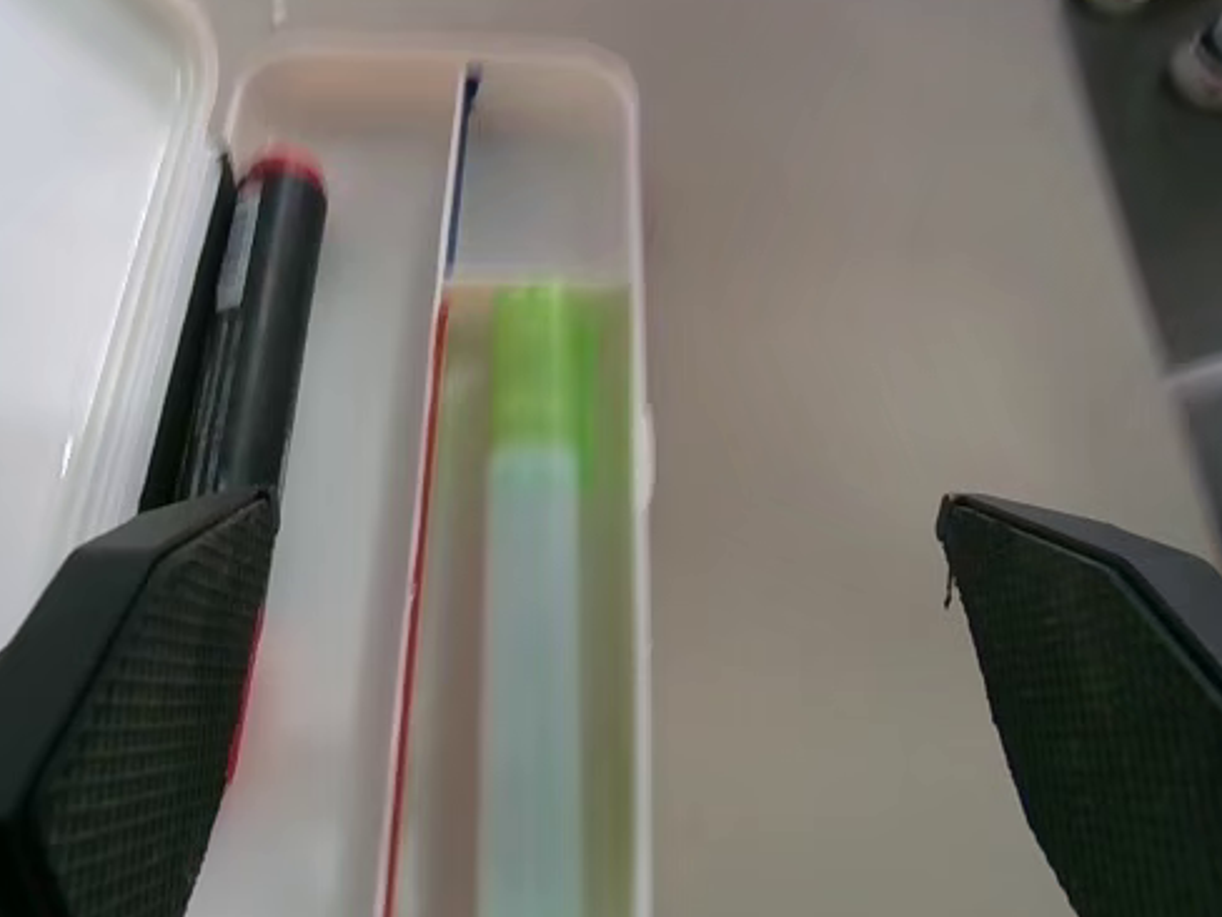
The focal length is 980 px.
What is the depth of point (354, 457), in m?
0.20
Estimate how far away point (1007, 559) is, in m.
0.09
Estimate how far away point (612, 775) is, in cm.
17.1
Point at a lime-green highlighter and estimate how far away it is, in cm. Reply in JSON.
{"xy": [529, 908], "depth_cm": 16.2}
